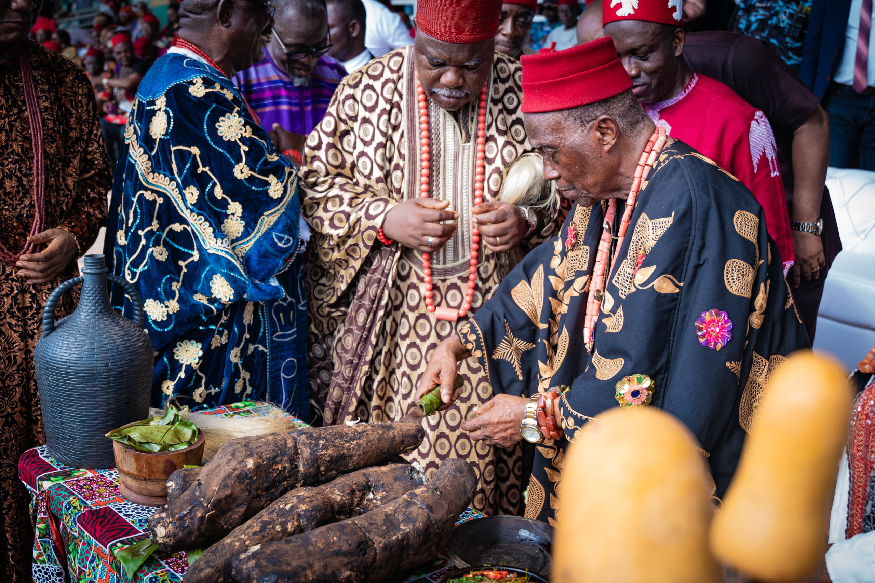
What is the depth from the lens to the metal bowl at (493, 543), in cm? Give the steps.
Edge pixels: (449, 539), (551, 551)
Real size parallel to the image plane ≈ 23.8 cm
Apparent size = √((551 − 449)² + (551 − 539)²) = 103 px
Focal length ≈ 700 px
Distance from the camera = focal length × real size / apparent size = 700 × 23.8 / 103 = 161.7 cm
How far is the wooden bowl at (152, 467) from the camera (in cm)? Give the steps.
Edge pixels: (113, 451), (203, 451)
Real size parallel to the image plane ≈ 22.3 cm
Apparent size = 203 − 113 = 90 px
Distance from the camera = focal length × real size / apparent size = 700 × 22.3 / 90 = 173.4 cm
